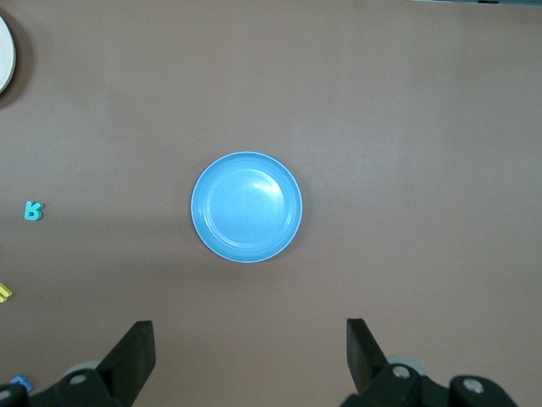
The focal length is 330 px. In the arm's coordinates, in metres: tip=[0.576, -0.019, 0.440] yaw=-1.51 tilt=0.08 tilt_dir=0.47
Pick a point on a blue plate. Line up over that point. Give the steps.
Blue plate: pixel (246, 208)
Spot straight below the gripper: (272, 227)
Error right in the image: about -0.047 m
Error up in the image: about 0.035 m
Image right, in the arm's axes = (cos(yaw), sin(yaw)) = (cos(-1.51), sin(-1.51)) = (0.061, -0.998)
Image up, in the arm's axes = (-sin(yaw), cos(yaw)) = (0.998, 0.061)
Move = error right * image right + error up * image up = -0.047 * (0.061, -0.998) + 0.035 * (0.998, 0.061) = (0.032, 0.049) m
Target = tip + move = (0.576, -0.019) + (0.032, 0.049) = (0.608, 0.030) m
Distance to move = sqrt(0.032^2 + 0.049^2) = 0.059 m
Lined up before moving (within 0.02 m)? 0.059 >= 0.02, so no
